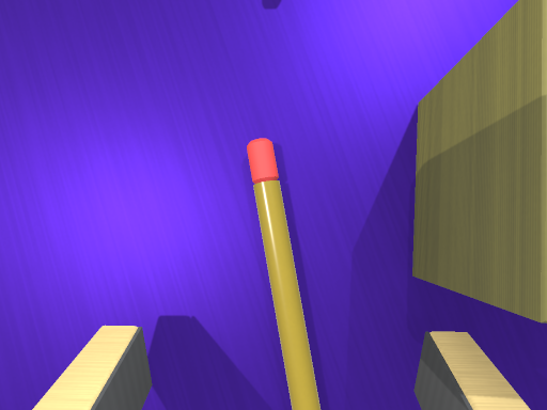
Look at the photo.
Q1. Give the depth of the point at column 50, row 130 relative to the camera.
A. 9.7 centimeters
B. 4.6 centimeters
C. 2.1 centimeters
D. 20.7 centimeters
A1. A

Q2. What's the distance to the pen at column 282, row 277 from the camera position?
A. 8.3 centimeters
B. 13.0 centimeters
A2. A

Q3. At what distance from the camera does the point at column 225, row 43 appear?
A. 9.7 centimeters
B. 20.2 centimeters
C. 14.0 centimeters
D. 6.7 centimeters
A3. A

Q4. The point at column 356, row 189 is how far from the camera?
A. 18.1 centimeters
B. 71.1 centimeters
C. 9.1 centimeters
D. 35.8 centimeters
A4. C

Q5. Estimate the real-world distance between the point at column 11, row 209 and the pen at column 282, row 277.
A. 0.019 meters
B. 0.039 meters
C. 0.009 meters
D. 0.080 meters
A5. D

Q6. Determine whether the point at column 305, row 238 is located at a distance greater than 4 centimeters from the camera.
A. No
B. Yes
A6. B

